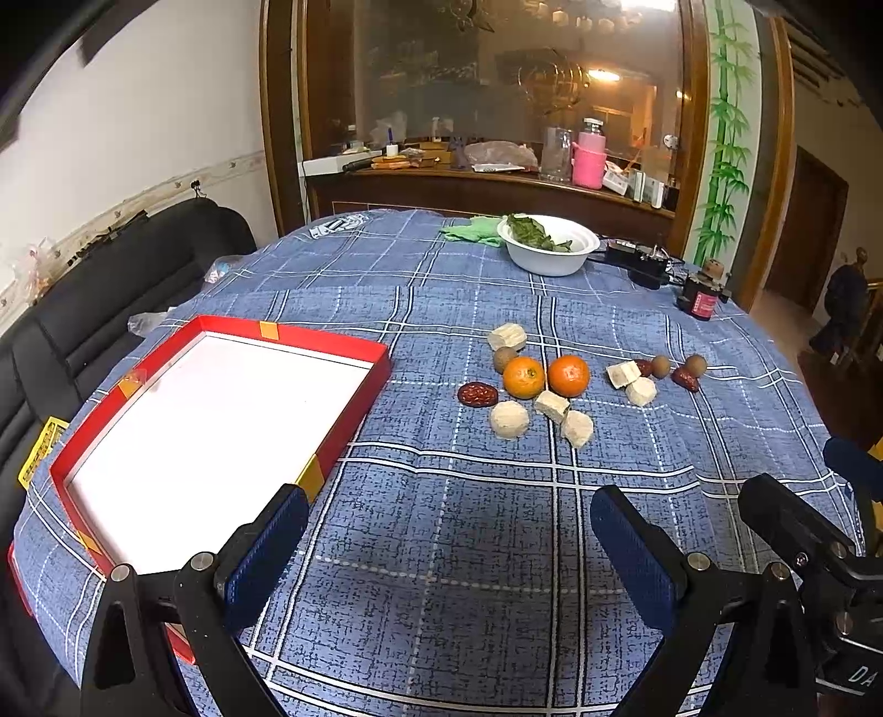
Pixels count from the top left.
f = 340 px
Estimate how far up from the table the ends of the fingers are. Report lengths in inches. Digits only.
2.7
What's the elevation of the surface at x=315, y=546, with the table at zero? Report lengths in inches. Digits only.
0.0
